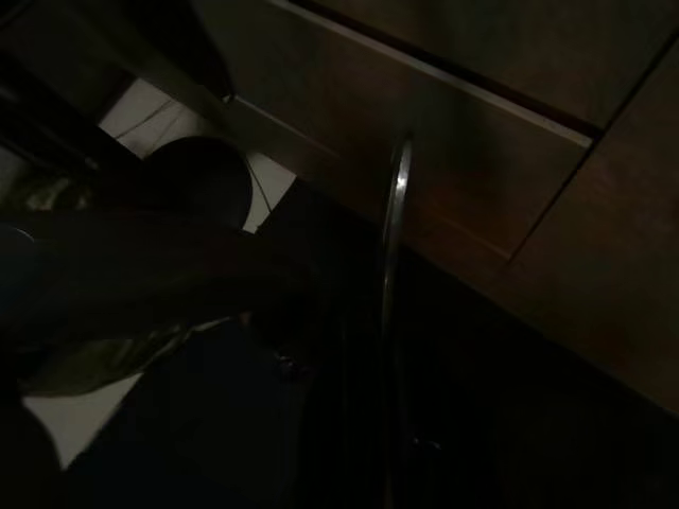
Question: What's the z-distance of pixel column 661, row 191 from the camera? Reply in plain English.
Answer: From the lens, pixel column 661, row 191 is about 25.6 centimeters away.

Question: What's the z-distance of pixel column 436, row 55 from the camera? Reply in plain English.
Answer: From the lens, pixel column 436, row 55 is about 28.4 centimeters away.

Question: What's the z-distance of pixel column 68, row 311 from the camera? Reply in plain English.
Answer: From the lens, pixel column 68, row 311 is about 10.2 centimeters away.

Question: What's the z-distance of pixel column 560, row 247 from the camera? Reply in plain English.
Answer: From the lens, pixel column 560, row 247 is about 38.9 centimeters away.

Question: What's the z-distance of pixel column 516, row 271 from the camera? Reply in plain English.
Answer: From the lens, pixel column 516, row 271 is about 51.1 centimeters away.

Question: What's the z-distance of pixel column 544, row 28 from the camera? Reply in plain English.
Answer: From the lens, pixel column 544, row 28 is about 21.5 centimeters away.

Question: Could you estimate how far pixel column 314, row 19 is from the camera? Reply in plain English.
Answer: The camera sees pixel column 314, row 19 at a depth of 33.8 centimeters.

Question: what is distance between pixel column 314, row 19 and pixel column 544, row 28
Reply in plain English.
Answer: The 3D distance between pixel column 314, row 19 and pixel column 544, row 28 comes to 18.8 centimeters.

